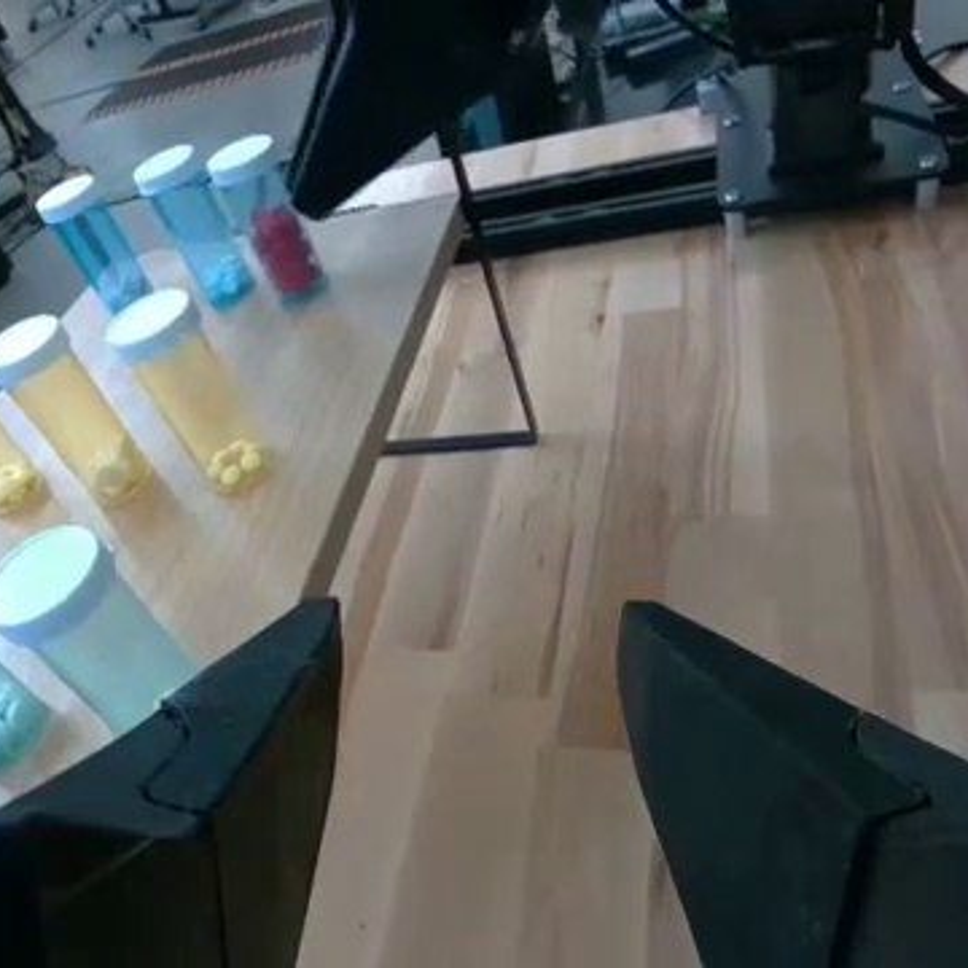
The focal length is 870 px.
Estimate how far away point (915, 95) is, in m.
0.518
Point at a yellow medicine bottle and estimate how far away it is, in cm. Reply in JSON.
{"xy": [30, 367], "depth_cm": 25.5}
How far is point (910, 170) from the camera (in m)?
0.496
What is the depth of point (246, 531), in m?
0.261
